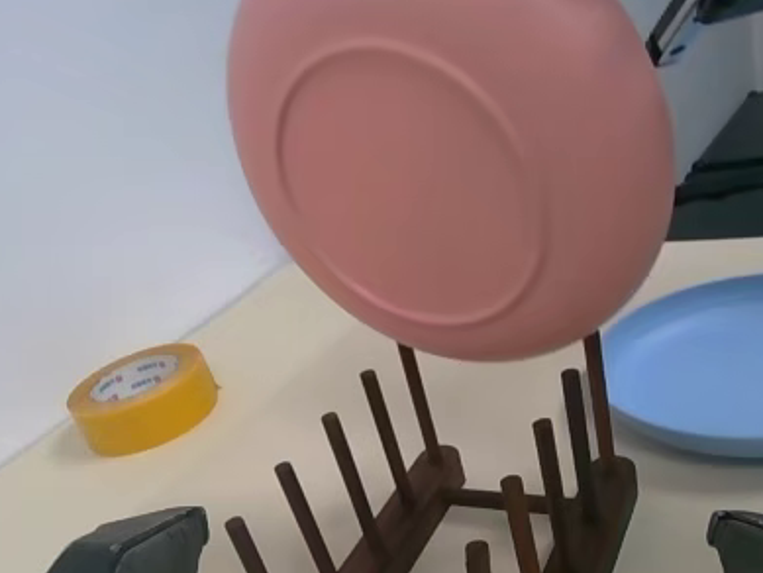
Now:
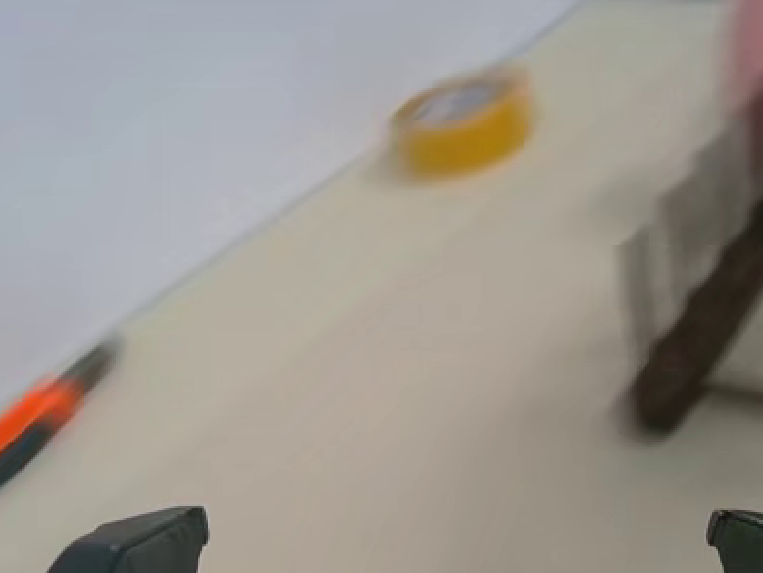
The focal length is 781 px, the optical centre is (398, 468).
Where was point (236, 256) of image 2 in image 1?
out of view
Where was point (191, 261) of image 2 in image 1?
out of view
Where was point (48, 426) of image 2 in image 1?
out of view
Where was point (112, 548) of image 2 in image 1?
on the gripper
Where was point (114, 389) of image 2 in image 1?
out of view
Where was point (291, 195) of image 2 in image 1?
out of view
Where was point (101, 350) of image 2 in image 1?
out of view
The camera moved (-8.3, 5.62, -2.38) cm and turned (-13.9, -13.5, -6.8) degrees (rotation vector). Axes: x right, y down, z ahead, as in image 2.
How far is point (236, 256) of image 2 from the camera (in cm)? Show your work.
In image 1: out of view, so can't triangulate
Depth by eye ≈ 61.5 cm
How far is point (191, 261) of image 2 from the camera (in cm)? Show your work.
In image 1: out of view, so can't triangulate
Depth by eye ≈ 61.0 cm
